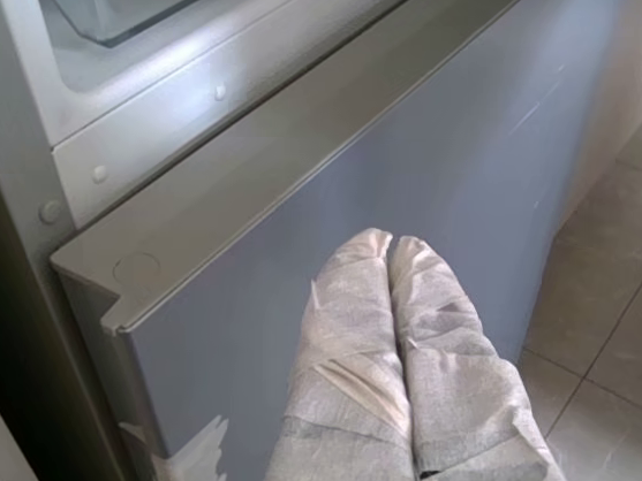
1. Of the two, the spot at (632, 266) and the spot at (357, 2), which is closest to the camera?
the spot at (357, 2)
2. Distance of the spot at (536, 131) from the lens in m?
0.65 m
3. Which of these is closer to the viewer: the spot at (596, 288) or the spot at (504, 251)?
the spot at (504, 251)
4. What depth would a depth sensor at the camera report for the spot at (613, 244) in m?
1.44 m
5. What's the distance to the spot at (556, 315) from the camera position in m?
1.32 m
